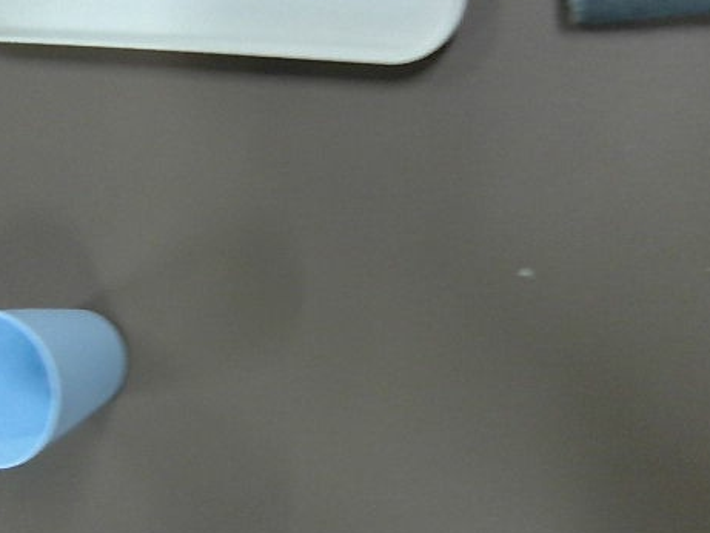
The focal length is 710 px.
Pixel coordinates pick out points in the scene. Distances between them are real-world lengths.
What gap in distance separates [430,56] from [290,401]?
0.642 feet

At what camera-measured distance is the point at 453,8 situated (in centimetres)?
35.1

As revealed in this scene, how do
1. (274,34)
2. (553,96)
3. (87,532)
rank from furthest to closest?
1. (87,532)
2. (274,34)
3. (553,96)

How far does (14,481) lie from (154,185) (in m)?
0.201

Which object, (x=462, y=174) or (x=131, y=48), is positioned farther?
(x=131, y=48)

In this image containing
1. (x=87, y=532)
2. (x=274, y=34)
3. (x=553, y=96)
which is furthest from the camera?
(x=87, y=532)

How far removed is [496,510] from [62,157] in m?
0.308

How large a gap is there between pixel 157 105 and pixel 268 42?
0.239 ft

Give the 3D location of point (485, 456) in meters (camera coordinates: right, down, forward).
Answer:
(0.066, 0.096, 0.367)

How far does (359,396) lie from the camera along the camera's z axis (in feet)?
1.243

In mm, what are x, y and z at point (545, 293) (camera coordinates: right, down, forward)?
(94, 13, 357)

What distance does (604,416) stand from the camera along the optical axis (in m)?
0.355

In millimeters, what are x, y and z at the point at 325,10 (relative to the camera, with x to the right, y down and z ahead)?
(-15, -134, 367)

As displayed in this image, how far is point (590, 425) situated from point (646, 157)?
5.18 inches

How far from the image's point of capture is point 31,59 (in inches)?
15.96

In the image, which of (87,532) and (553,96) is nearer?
(553,96)

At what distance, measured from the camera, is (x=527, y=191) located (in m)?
0.355

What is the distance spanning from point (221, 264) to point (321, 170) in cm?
7.6

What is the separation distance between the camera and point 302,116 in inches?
14.77

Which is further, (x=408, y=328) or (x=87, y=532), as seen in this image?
(x=87, y=532)

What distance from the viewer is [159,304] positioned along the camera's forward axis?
15.70 inches

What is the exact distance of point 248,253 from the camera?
0.386 m

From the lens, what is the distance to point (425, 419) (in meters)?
0.373
